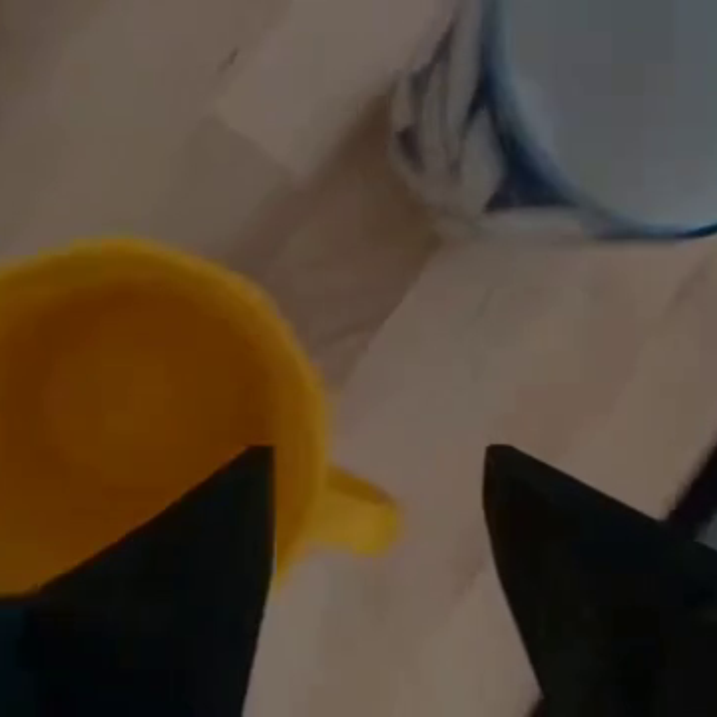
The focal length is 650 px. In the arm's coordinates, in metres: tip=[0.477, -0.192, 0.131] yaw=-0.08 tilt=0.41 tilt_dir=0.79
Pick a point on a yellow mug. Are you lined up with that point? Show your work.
Yellow mug: at (96, 407)
Going straight down, the gripper lands at: (337, 447)
Gap right in the picture ≈ -0.055 m
Gap up in the picture ≈ 0.002 m
Picture right, in the arm's axes = (cos(yaw), sin(yaw)) = (cos(-0.08), sin(-0.08)) = (0.997, -0.080)
Picture up, in the arm's axes = (-sin(yaw), cos(yaw)) = (0.080, 0.997)
Move = gap right * picture right + gap up * picture up = -0.055 * (0.997, -0.080) + 0.002 * (0.080, 0.997) = (-0.055, 0.006) m
New position = tip + move = (0.477, -0.192) + (-0.055, 0.006) = (0.422, -0.186) m
Distance to move = sqrt((-0.055)^2 + 0.006^2) = 0.055 m
Lined up (within 0.02 m)? 0.055 >= 0.02, so no
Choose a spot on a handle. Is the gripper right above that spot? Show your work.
Handle: at (355, 512)
Going straight down, the gripper lands at: (337, 447)
Gap right in the picture ≈ 0.008 m
Gap up in the picture ≈ -0.018 m
Picture right, in the arm's axes = (cos(yaw), sin(yaw)) = (cos(-0.08), sin(-0.08)) = (0.997, -0.080)
Picture up, in the arm's axes = (-sin(yaw), cos(yaw)) = (0.080, 0.997)
Move = gap right * picture right + gap up * picture up = 0.008 * (0.997, -0.080) + (-0.018) * (0.080, 0.997) = (0.007, -0.019) m
New position = tip + move = (0.477, -0.192) + (0.007, -0.019) = (0.484, -0.211) m
Distance to move = sqrt(0.007^2 + (-0.019)^2) = 0.02025 m
Lined up (within 0.02 m)? 0.02025 >= 0.02, so no
